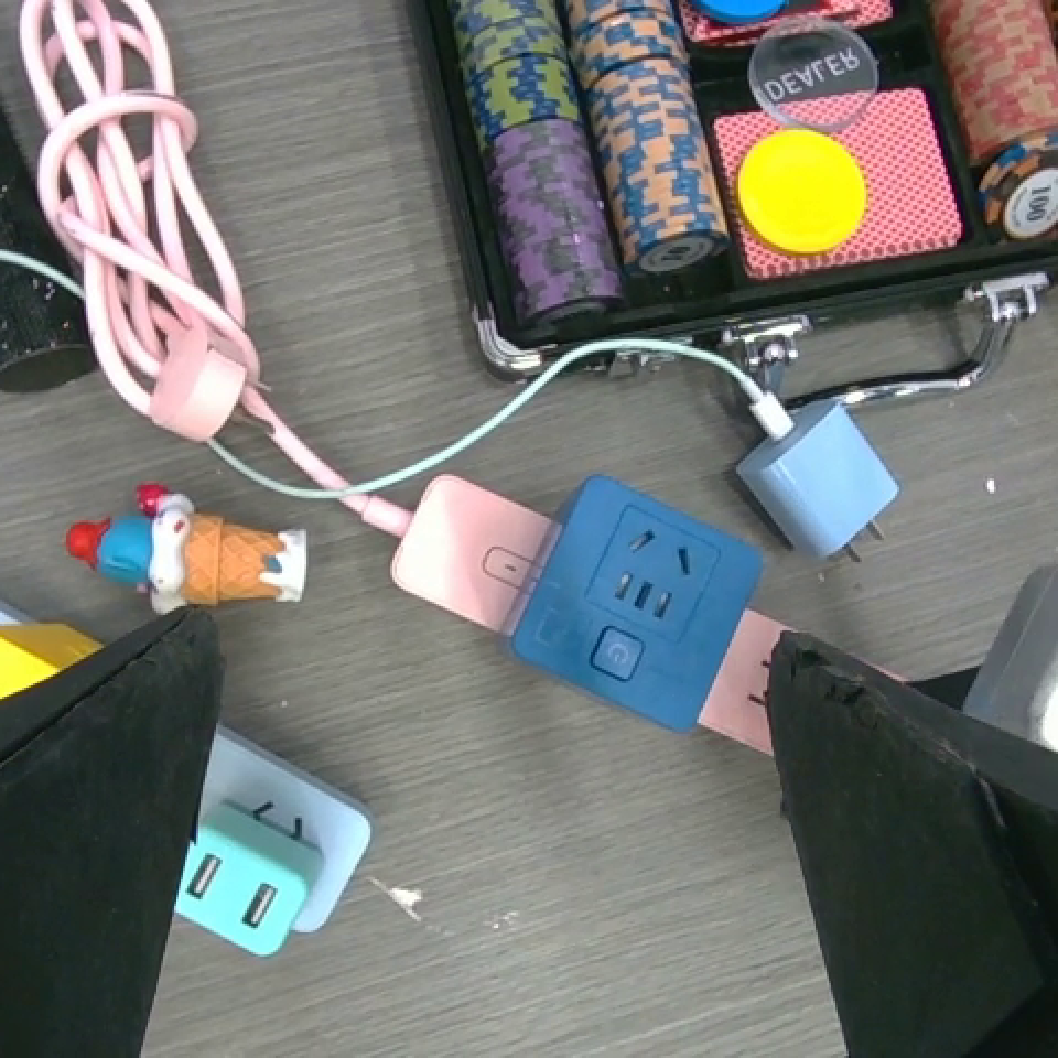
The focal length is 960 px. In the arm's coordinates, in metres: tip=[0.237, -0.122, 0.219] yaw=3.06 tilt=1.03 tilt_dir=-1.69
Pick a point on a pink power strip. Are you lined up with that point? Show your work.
Pink power strip: at (472, 541)
Going straight down, the gripper lands at: (460, 670)
Gap right in the picture ≈ 0.002 m
Gap up in the picture ≈ 0.044 m
Picture right, in the arm's axes = (cos(yaw), sin(yaw)) = (cos(3.06), sin(3.06)) = (-0.997, 0.082)
Picture up, in the arm's axes = (-sin(yaw), cos(yaw)) = (-0.082, -0.997)
Move = gap right × picture right + gap up × picture up = 0.002 × (-0.997, 0.082) + 0.044 × (-0.082, -0.997) = (-0.006, -0.044) m
Goal = tip + move = (0.237, -0.122) + (-0.006, -0.044) = (0.231, -0.166) m
Length of the move = √((-0.006)² + (-0.044)²) = 0.044 m
Lined up (within 0.02 m)? 0.044 ≥ 0.02, so no
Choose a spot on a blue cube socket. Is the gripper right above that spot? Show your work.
Blue cube socket: at (635, 600)
Going straight down, the gripper lands at: (460, 670)
Gap right in the picture ≈ 0.048 m
Gap up in the picture ≈ 0.019 m
Picture right, in the arm's axes = (cos(yaw), sin(yaw)) = (cos(3.06), sin(3.06)) = (-0.997, 0.082)
Picture up, in the arm's axes = (-sin(yaw), cos(yaw)) = (-0.082, -0.997)
Move = gap right × picture right + gap up × picture up = 0.048 × (-0.997, 0.082) + 0.019 × (-0.082, -0.997) = (-0.049, -0.015) m
Goal = tip + move = (0.237, -0.122) + (-0.049, -0.015) = (0.188, -0.137) m
Length of the move = √((-0.049)² + (-0.015)²) = 0.051 m
Lined up (within 0.02 m)? 0.051 ≥ 0.02, so no
